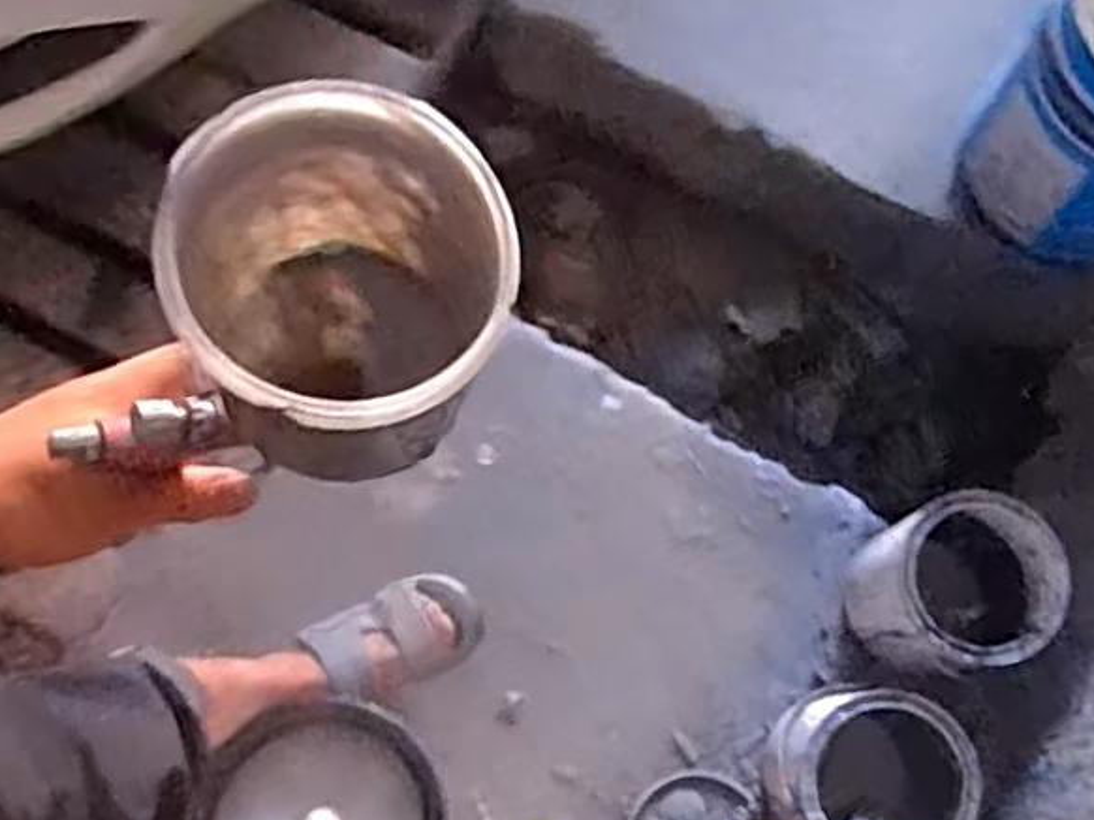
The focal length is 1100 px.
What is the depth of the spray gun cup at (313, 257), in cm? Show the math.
Edge pixels: (52, 453), (491, 169)
Actual size ≈ 16.4 cm
Size in the image = sqrt((491 - 52)^2 + (453 - 169)^2) = 523 px
Distance from the camera = focal length * actual size / size in the image = 1100 * 16.4 / 523 = 34.5 cm
